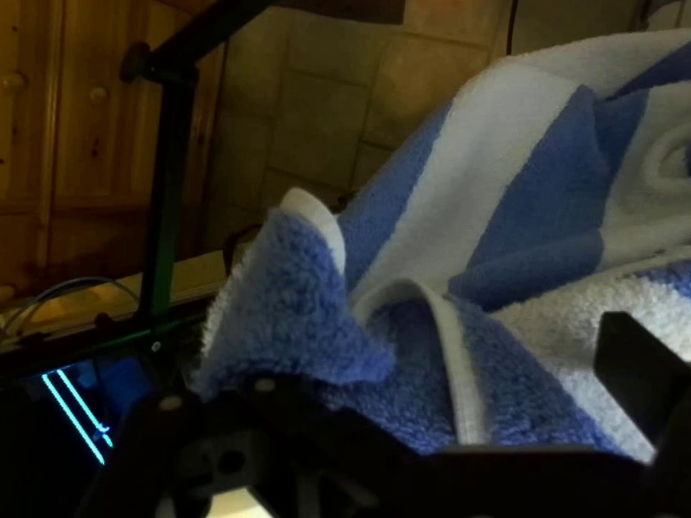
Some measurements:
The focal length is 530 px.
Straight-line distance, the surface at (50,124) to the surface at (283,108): 660 millimetres.
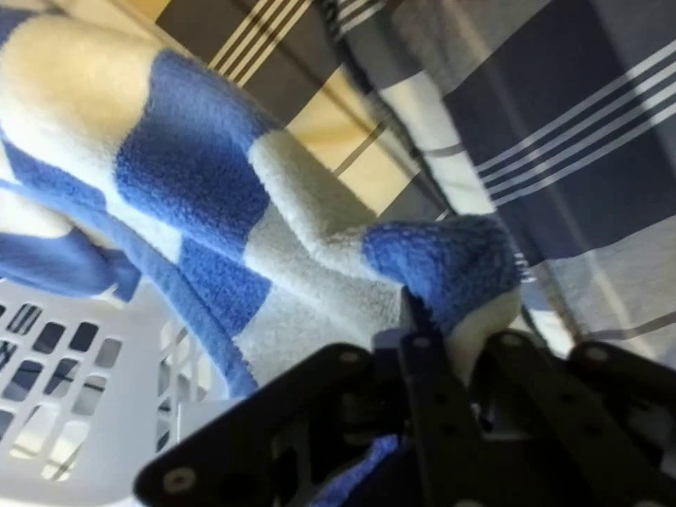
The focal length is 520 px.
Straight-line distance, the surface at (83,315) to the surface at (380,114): 417 millimetres.
